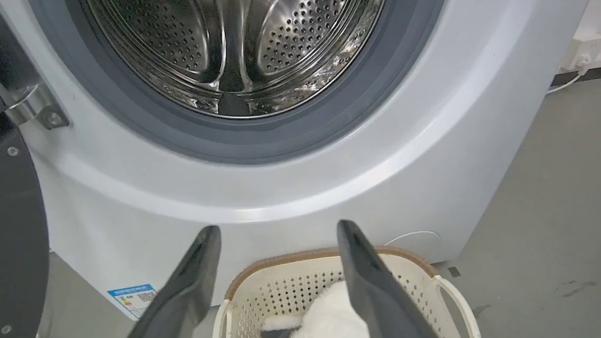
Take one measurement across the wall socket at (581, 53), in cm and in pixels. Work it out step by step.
Physical size ≈ 11.2 cm
Edges: (574, 69), (592, 32)
Size in pixels = √((592 − 574)² + (69 − 32)²) = 41 px
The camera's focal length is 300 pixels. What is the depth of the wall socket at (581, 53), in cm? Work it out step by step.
Depth = focal length × physical size / size in pixels = 300 × 11.2 / 41 = 82.0 cm
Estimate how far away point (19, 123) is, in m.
0.243
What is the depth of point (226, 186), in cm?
37.1
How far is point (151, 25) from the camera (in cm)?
54.8
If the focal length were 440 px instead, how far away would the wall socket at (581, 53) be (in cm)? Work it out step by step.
Depth = focal length × physical size / size in pixels = 440 × 11.2 / 41 = 120.2 cm
